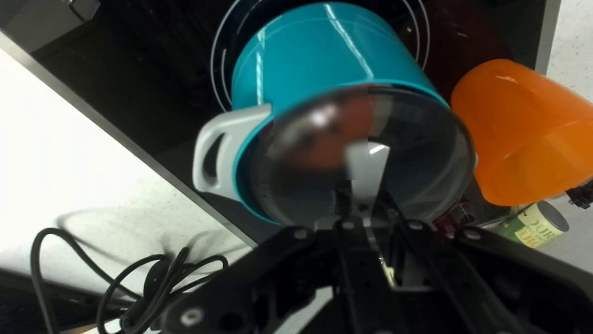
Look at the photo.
1. Between pixel (216, 197) and pixel (548, 170), what's closest to the camera?
pixel (548, 170)
2. At what distance from the camera does pixel (309, 33) appear? Measure in inches.
6.3 in
3. From this vantage point, how far off is pixel (444, 262)? Measure in inches.
3.8 in
4. What is the depth value of pixel (381, 278)? Measure in inches.
3.6 in
5. Which of pixel (388, 280) and pixel (446, 72) is the camera farther from?
pixel (446, 72)
6. Please estimate how far pixel (309, 33) lies from pixel (381, 278). Measure in inches.
4.6 in
